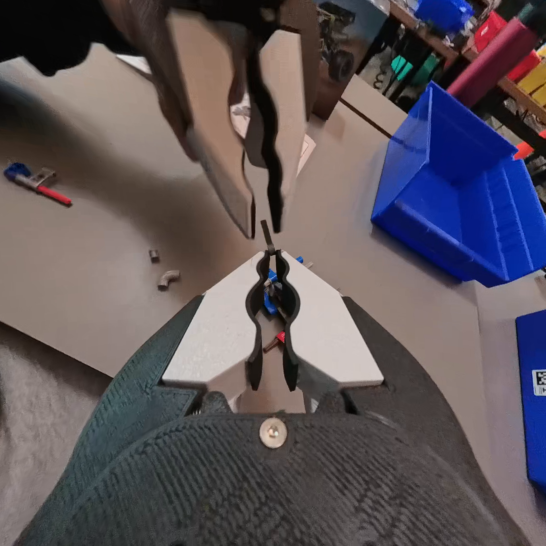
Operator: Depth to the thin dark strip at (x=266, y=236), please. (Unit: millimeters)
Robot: About 169 mm.
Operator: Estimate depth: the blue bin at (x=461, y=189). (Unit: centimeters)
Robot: About 48.8 cm.
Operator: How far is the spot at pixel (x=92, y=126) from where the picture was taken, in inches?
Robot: About 9.2 in.
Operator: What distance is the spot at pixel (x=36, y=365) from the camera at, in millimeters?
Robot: About 178 mm.
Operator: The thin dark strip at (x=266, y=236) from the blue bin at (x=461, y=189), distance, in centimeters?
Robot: About 53.8 cm.
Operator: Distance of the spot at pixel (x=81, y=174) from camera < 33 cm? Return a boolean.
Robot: True
